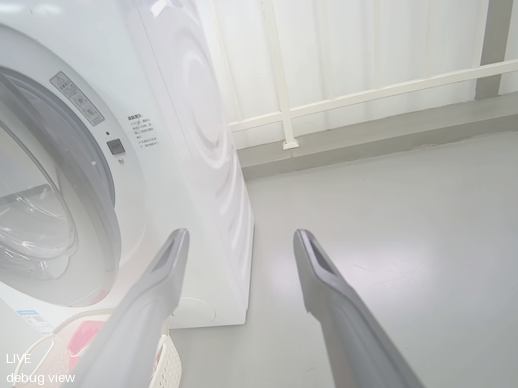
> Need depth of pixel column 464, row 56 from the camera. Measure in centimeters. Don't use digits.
One hundred fifteen centimetres
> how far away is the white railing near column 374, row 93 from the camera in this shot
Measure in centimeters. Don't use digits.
One hundred eighteen centimetres
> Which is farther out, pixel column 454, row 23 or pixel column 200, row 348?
Pixel column 454, row 23
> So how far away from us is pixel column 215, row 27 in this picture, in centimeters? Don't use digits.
One hundred eight centimetres
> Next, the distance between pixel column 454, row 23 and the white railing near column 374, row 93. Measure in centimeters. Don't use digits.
Thirty-nine centimetres
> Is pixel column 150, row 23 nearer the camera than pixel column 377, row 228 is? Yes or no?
Yes
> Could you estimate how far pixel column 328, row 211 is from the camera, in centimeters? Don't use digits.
Ninety-four centimetres
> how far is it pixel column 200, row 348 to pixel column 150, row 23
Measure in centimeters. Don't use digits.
Sixty-three centimetres
